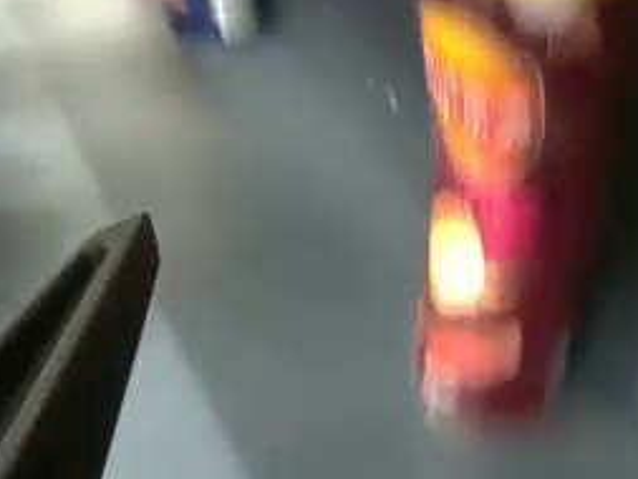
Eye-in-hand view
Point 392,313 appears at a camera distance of 402 mm.
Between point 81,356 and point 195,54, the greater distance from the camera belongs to point 195,54.
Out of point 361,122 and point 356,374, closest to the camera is point 356,374.
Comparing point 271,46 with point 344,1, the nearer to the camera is point 344,1.
